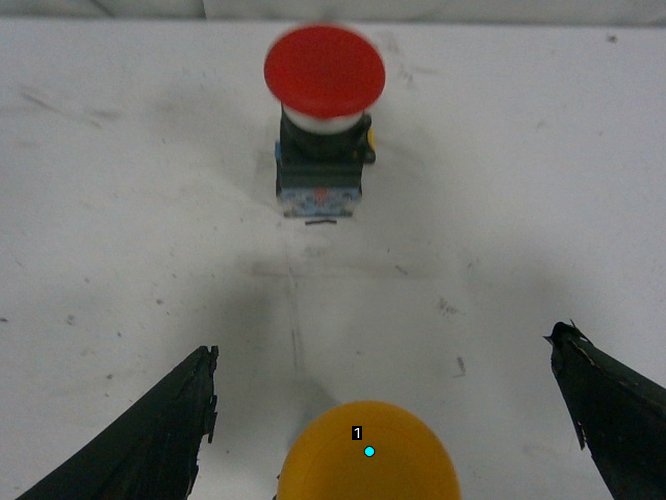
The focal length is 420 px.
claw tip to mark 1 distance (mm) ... 23
